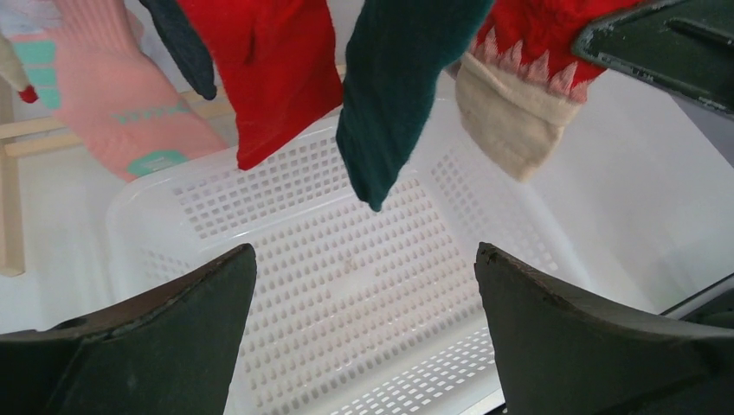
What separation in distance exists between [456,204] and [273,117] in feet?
0.990

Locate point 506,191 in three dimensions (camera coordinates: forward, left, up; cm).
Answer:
(36.8, -13.7, 1.7)

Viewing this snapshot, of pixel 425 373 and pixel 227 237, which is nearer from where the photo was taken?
pixel 425 373

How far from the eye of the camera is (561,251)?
33.6cm

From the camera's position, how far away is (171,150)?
0.293 m

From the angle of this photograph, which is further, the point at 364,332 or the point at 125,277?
the point at 364,332

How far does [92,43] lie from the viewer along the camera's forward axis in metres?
0.200

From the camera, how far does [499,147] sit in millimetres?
241

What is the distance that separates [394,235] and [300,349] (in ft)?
0.511

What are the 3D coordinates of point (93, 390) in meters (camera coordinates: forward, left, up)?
(0.062, 0.046, -0.030)

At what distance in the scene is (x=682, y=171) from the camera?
0.543 meters

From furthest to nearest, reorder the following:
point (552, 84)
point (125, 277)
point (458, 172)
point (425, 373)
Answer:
point (458, 172) > point (425, 373) > point (125, 277) > point (552, 84)

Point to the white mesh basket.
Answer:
[286,199]

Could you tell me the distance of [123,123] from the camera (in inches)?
9.87

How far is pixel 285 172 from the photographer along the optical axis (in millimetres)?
363

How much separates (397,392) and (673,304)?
1.221 ft

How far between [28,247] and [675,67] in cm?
52.1

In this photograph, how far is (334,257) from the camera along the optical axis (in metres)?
0.400
